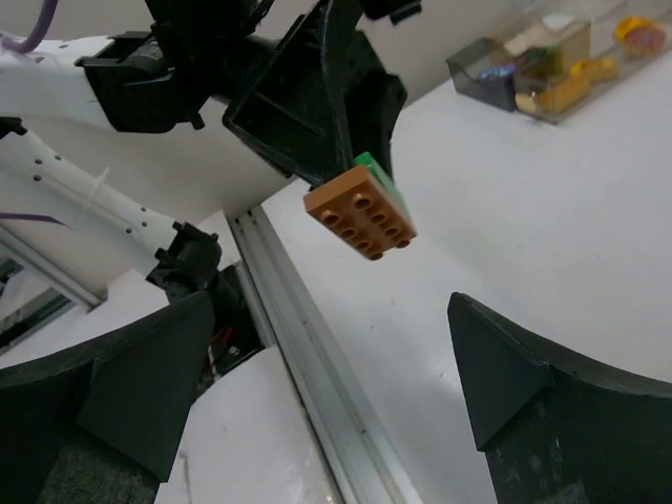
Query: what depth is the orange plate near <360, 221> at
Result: 19.3 centimeters
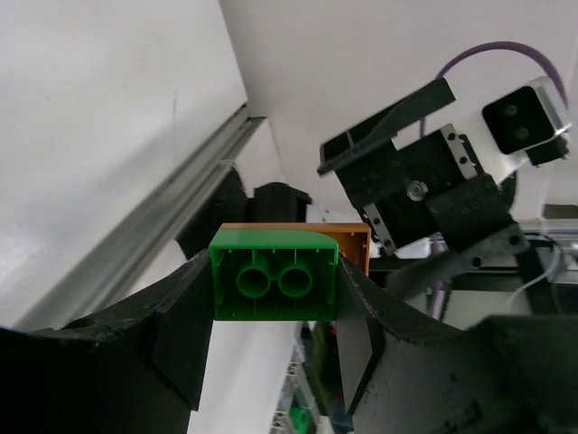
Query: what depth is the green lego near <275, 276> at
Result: 13.0 centimeters
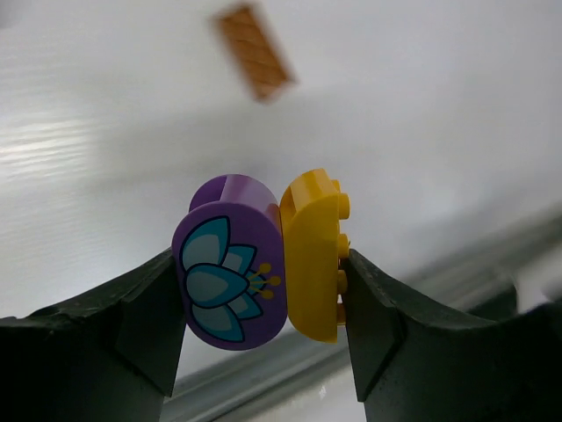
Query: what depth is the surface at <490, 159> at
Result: 39.8 centimeters
